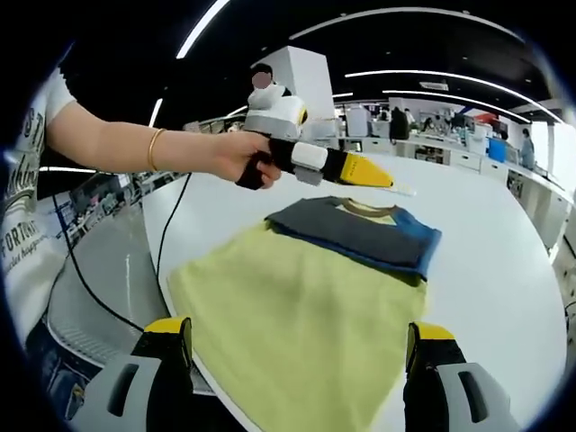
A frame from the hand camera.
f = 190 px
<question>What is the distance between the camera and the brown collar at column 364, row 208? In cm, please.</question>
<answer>39.9</answer>
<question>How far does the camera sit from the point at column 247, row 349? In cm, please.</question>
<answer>17.3</answer>
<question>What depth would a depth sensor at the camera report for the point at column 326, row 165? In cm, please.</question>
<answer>18.8</answer>
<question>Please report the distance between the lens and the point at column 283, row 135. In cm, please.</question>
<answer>19.5</answer>
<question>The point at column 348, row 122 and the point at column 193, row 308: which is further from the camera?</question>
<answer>point at column 348, row 122</answer>
